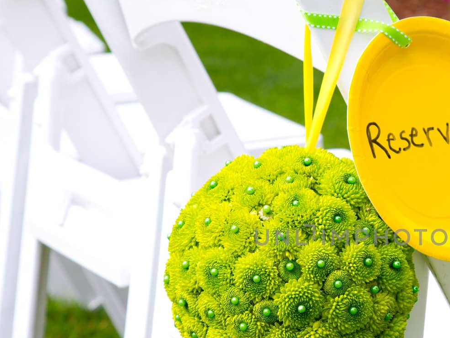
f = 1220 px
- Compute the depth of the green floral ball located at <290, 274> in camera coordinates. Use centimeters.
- 84.1 centimeters
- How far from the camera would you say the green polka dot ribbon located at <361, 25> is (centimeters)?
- 86.6 centimeters
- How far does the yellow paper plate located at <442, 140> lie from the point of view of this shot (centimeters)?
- 89.2 centimeters
